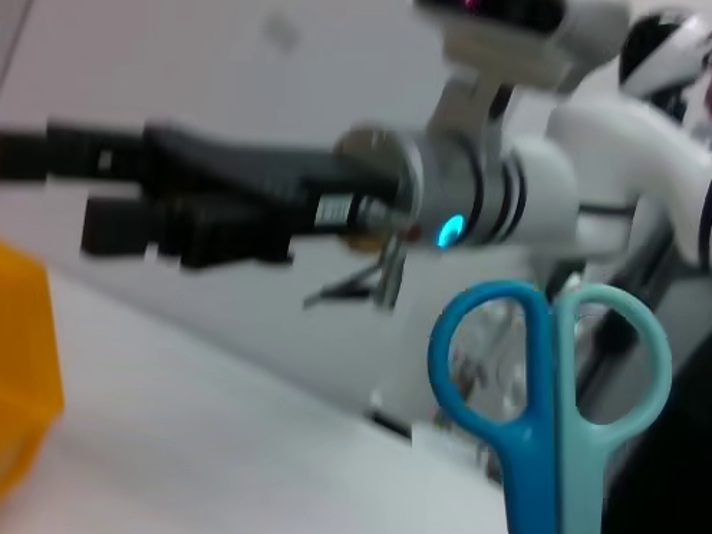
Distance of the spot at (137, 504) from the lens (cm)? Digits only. 49.2
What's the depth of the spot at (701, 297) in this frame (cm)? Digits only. 200.6
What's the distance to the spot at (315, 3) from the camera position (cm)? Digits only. 71.9
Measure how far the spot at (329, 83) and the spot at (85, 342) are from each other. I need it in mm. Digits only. 288
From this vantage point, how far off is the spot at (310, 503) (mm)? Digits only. 584
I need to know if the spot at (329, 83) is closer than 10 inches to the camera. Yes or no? no
